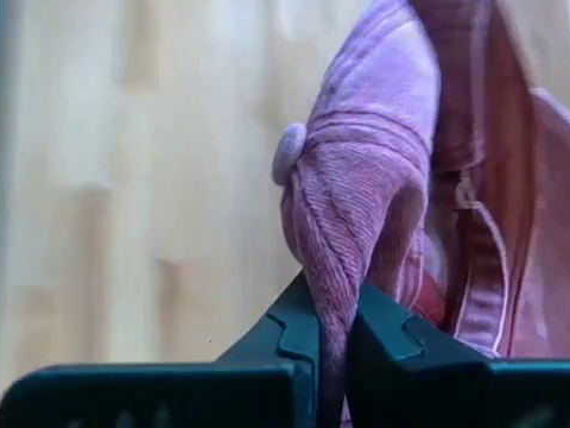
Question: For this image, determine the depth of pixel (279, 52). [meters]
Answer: 0.248 meters

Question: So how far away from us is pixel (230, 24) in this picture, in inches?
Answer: 10.2 inches

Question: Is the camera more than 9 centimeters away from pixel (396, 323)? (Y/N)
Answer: N

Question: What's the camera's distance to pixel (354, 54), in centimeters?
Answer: 10.4 centimeters

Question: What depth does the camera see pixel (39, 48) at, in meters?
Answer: 0.287 meters

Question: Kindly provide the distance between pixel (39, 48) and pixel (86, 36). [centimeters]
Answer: 3.9 centimeters

